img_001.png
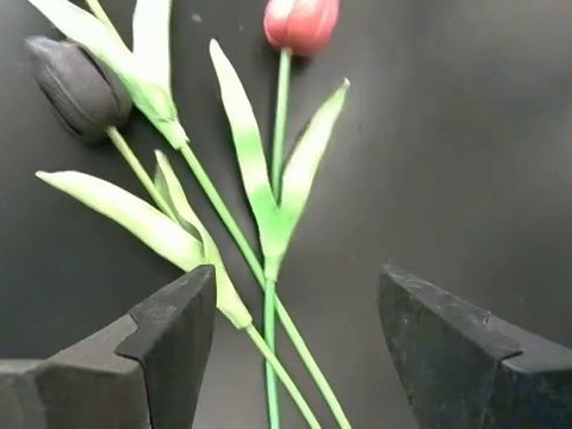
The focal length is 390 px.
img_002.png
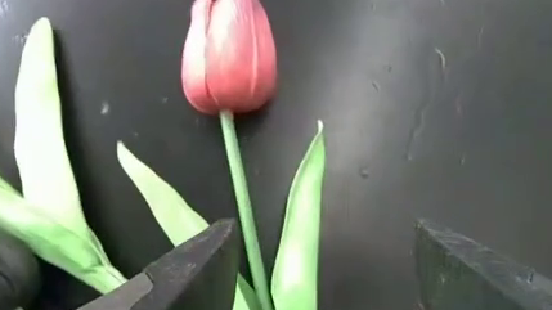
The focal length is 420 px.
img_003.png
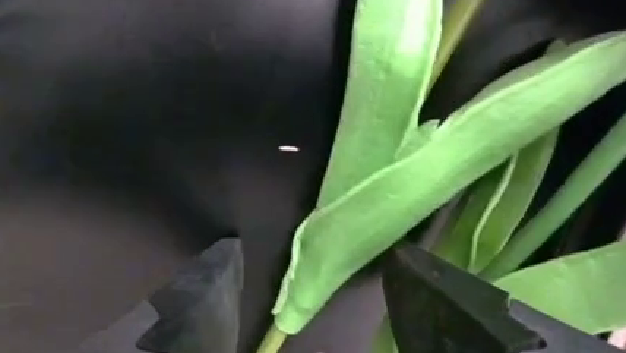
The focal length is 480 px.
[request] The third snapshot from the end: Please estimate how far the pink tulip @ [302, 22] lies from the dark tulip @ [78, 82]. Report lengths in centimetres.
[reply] 10.8
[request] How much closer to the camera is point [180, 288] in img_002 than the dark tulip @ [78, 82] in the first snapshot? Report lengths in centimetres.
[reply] 9.2
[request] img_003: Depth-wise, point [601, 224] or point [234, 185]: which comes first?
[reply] point [234, 185]
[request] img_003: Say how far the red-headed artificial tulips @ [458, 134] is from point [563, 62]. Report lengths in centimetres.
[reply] 2.2
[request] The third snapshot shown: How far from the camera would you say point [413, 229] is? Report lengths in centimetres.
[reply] 11.1
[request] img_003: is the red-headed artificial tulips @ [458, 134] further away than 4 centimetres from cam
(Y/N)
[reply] Y
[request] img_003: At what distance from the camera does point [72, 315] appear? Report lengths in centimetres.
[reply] 9.8
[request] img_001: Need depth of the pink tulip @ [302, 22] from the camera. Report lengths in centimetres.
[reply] 19.0
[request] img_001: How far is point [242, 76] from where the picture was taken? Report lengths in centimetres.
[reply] 21.0
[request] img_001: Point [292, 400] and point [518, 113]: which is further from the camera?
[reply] point [518, 113]
